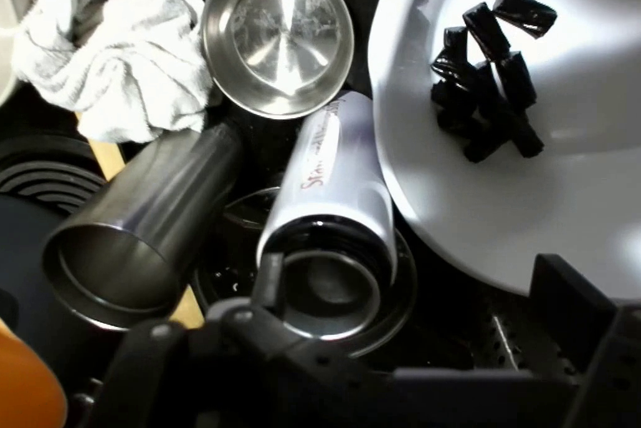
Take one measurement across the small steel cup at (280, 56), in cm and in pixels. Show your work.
Real size ≈ 10.6 cm
Edges: (205, 56), (352, 56)
Apparent size = 352 − 205 = 147 px
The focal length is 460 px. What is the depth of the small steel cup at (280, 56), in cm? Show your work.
Distance = focal length × real size ÷ apparent size = 460 × 10.6 ÷ 147 = 33.2 cm
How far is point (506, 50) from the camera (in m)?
0.33
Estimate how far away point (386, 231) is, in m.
0.23
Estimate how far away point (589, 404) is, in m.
0.08
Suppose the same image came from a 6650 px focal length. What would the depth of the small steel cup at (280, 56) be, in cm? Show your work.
Distance = focal length × real size ÷ apparent size = 6650 × 10.6 ÷ 147 = 479.5 cm
